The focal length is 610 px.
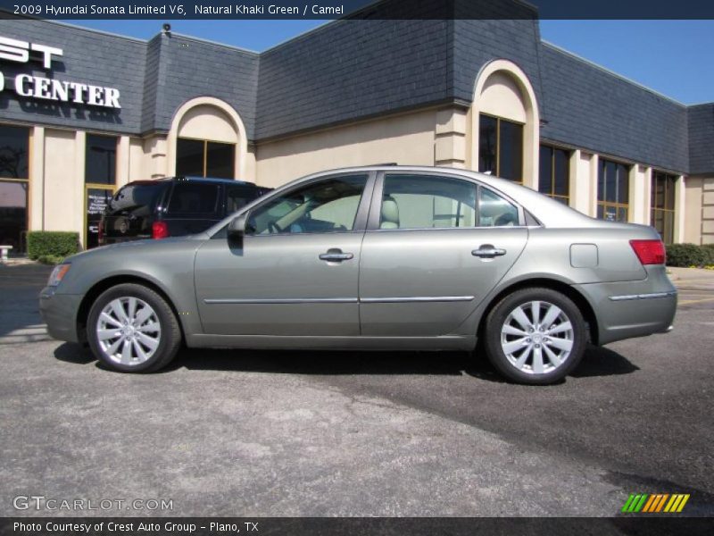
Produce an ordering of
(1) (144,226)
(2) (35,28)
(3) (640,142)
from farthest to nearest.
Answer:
(3) (640,142) → (2) (35,28) → (1) (144,226)

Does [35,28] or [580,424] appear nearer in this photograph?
[580,424]

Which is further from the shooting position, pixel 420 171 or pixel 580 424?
pixel 420 171

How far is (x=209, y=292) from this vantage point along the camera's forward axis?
4.75 meters

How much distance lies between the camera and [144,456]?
3.19 meters

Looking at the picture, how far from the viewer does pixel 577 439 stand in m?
3.50

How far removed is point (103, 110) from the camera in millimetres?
17141

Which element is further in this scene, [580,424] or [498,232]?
[498,232]

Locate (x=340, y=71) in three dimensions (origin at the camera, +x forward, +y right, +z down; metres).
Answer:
(15.16, -0.41, -4.89)

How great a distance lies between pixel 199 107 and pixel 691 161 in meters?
19.1

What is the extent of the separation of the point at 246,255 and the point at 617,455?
2.90 meters

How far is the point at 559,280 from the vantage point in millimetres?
4562

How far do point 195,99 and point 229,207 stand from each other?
9.75 meters

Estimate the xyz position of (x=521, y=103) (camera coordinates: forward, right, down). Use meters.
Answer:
(14.64, 3.95, -3.95)

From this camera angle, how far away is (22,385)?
4480mm

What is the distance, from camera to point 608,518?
258 centimetres

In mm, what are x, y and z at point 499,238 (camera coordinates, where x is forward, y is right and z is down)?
(4625, 1080, -227)

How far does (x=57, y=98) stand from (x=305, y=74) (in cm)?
663

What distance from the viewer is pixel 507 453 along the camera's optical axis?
10.7 feet

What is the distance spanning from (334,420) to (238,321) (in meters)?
1.35

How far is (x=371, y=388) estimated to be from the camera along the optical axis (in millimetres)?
4523

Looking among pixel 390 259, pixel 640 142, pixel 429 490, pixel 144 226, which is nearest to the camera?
pixel 429 490

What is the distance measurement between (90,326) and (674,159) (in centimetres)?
2395
